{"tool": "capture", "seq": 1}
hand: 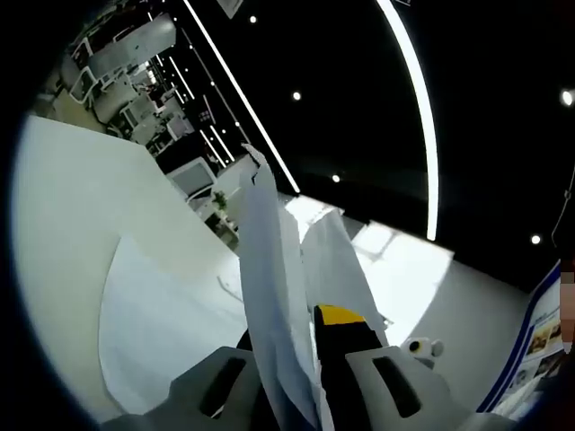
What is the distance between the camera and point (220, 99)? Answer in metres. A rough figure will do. 4.5
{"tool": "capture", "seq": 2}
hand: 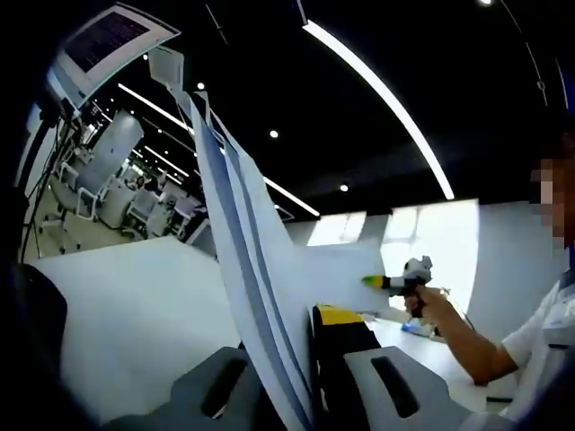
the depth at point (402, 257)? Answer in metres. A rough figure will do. 2.8
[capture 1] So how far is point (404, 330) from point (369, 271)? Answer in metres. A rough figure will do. 1.1
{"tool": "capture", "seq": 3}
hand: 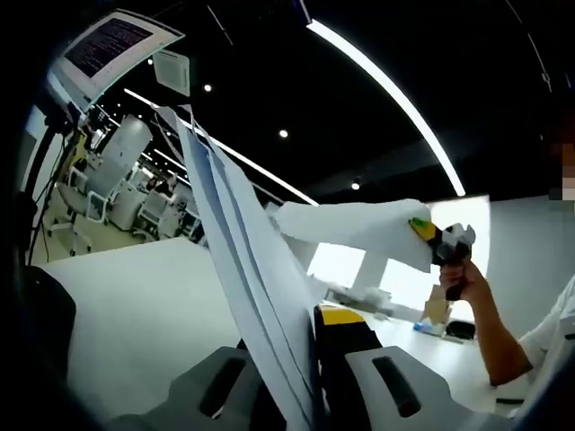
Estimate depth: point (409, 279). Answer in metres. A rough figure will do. 2.5
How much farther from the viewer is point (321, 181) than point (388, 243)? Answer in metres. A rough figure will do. 4.0
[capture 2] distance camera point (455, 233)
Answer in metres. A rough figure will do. 2.2
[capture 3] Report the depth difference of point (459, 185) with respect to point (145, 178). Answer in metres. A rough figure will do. -2.1
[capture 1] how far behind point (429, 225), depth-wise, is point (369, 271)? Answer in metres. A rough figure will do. 0.7
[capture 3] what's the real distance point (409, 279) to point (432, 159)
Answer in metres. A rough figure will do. 1.9
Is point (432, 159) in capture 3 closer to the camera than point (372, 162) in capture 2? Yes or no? yes
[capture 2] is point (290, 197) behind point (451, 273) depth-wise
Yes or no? yes
